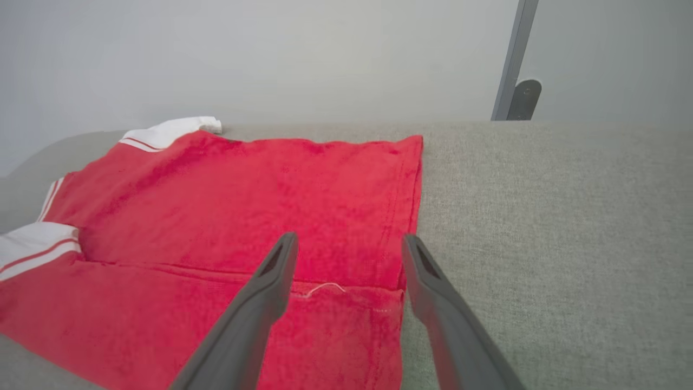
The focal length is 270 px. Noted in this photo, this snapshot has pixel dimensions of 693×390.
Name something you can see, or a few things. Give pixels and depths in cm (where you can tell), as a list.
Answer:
- loose white thread (331, 283)
- metal post (514, 60): 41.4 cm

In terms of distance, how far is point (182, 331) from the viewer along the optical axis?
17.8cm

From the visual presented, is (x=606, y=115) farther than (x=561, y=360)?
Yes

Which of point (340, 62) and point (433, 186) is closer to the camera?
point (433, 186)

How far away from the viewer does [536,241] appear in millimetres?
175

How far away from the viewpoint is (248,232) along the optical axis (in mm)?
221

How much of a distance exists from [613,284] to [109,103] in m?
0.981

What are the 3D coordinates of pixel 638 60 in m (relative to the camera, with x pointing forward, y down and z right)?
(0.415, -0.222, 0.485)

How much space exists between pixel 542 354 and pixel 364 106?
0.481 m

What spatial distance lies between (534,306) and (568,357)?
2.8cm

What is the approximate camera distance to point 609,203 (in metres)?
0.184

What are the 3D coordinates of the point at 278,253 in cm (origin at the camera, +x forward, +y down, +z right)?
(9.4, 2.1, -2.4)

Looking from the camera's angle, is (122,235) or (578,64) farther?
(578,64)

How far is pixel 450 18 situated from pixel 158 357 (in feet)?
1.627

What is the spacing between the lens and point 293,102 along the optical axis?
574 millimetres

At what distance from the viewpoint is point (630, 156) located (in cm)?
21.1

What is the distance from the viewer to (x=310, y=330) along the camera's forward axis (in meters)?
0.164

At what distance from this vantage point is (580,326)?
0.140 m
